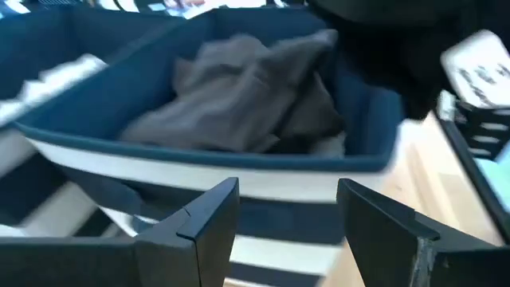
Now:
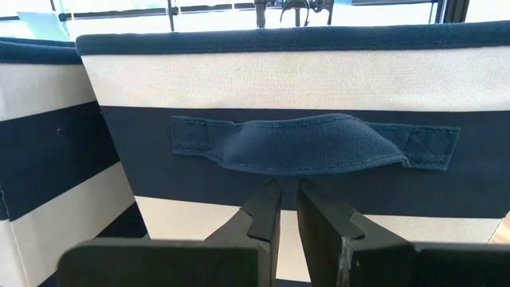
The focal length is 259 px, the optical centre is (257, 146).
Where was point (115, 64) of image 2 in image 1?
[52, 146]
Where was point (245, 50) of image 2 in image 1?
[136, 156]
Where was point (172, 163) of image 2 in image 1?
[116, 198]
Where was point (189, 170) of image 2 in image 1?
[129, 203]
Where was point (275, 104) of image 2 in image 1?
[169, 184]
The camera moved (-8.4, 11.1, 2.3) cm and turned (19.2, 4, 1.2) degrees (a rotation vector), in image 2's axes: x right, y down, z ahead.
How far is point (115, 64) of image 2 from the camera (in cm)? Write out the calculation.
Match in image 1: (52, 146)
Lens distortion: small
Corrected for the turn = (52, 146) rotated by (-19.2, -4, -1.2) degrees = (7, 244)
Parallax in y = 244 - 64 = 180 px
Pixels from centre = 244 - 146 = 98 px
Depth = (focal length * move down - pixels from centre * move ahead) / parallax = (259 * 11.1 - 98 * 2.3) / 180 = (2874.9 - 225.4) / 180 = 2649.5 / 180 = 14.7 cm
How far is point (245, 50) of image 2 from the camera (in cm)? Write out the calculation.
Match in image 1: (136, 156)
Lens distortion: small
Corrected for the turn = (136, 156) rotated by (-19.2, -4, -1.2) degrees = (104, 253)
Parallax in y = 253 - 50 = 203 px
Pixels from centre = 253 - 146 = 107 px
Depth = (focal length * move down - pixels from centre * move ahead) / parallax = (259 * 11.1 - 107 * 2.3) / 203 = (2874.9 - 246.1) / 203 = 2628.8 / 203 = 12.9 cm
